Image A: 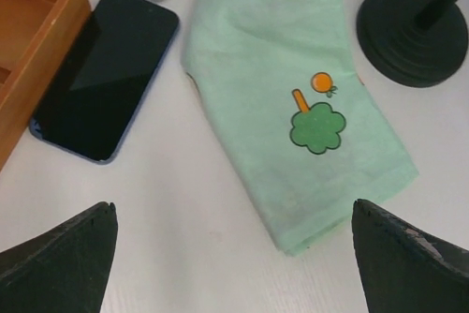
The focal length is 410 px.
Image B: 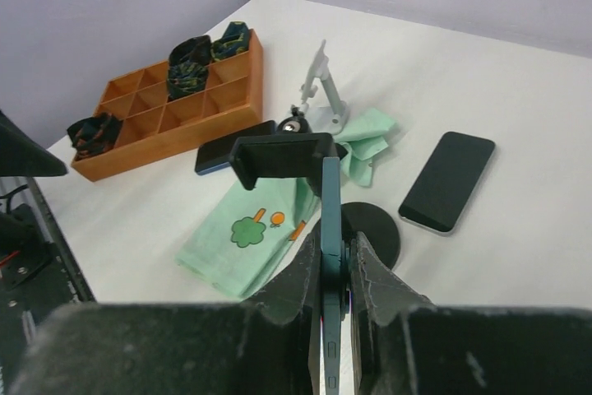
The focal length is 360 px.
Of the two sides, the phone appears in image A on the left.
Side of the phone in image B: right.
